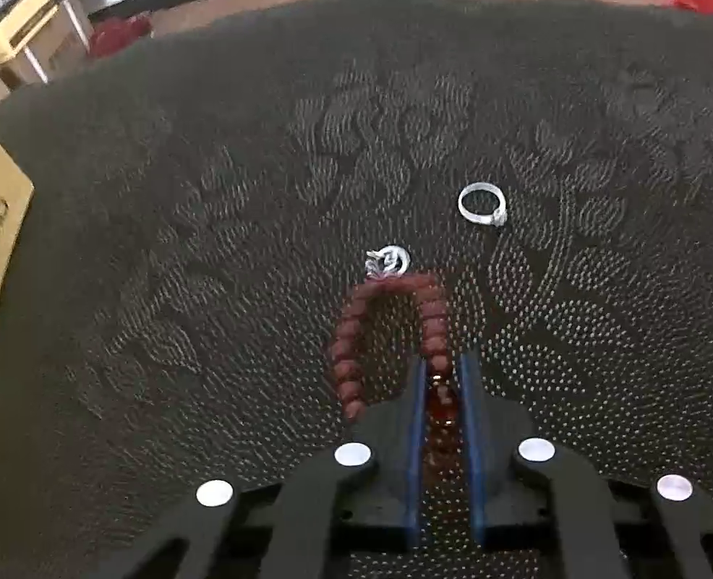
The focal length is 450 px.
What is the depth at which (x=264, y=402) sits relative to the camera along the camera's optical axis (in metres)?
0.16

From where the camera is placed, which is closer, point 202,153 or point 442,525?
point 442,525

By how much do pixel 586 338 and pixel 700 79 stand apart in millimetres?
203

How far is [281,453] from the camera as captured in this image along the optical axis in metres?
0.15

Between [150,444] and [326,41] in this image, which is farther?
[326,41]

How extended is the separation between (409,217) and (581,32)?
0.18 meters

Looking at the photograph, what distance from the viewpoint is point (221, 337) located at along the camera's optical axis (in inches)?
6.76

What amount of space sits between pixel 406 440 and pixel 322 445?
66 millimetres

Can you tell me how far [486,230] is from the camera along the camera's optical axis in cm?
17.2

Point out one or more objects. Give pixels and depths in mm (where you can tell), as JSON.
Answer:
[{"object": "silver ring", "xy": [482, 204]}, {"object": "small silver charm", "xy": [388, 262], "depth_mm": 173}, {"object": "dark patterned cloth", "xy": [218, 257], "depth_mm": 189}, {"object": "red bead bracelet", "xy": [363, 326]}]

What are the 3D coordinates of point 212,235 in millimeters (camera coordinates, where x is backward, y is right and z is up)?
(-195, -66, 23)

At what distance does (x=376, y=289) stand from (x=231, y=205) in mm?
83

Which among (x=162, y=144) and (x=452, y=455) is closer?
(x=452, y=455)

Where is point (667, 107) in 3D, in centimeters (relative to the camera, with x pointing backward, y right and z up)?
(-18.6, 16.9, 10.1)

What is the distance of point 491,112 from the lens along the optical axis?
20.0 centimetres

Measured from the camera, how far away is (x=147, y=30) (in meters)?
1.21

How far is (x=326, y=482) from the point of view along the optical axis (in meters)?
0.07

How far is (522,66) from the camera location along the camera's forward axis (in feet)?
0.70
